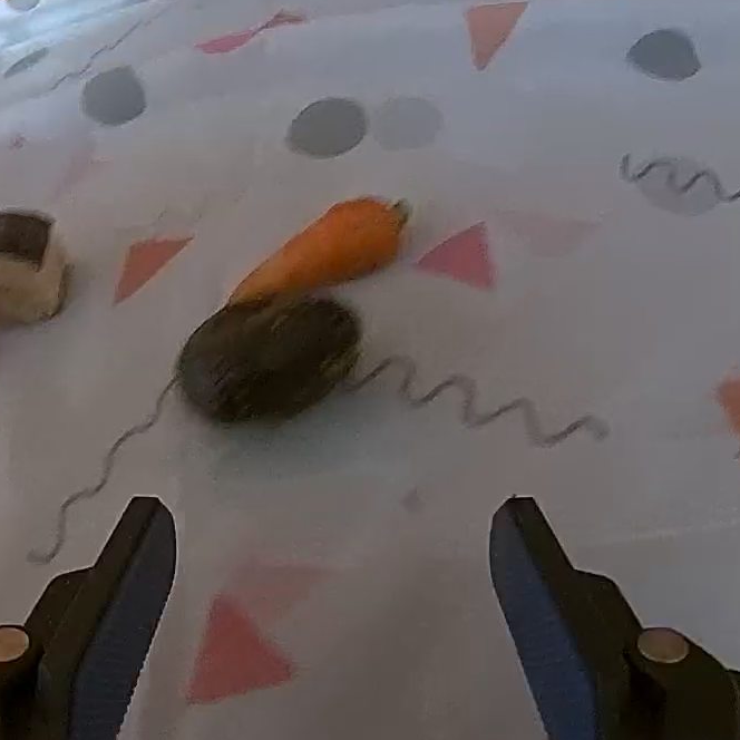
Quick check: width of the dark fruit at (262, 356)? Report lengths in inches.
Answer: It measures about 1.2 in.
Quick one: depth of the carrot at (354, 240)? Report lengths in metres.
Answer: Close to 0.196 m.
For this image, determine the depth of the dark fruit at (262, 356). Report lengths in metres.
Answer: Roughly 0.156 m.
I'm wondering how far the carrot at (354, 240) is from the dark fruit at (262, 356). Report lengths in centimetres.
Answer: It's about 5.6 cm.
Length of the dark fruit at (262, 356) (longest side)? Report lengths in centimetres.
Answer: around 4.3 cm
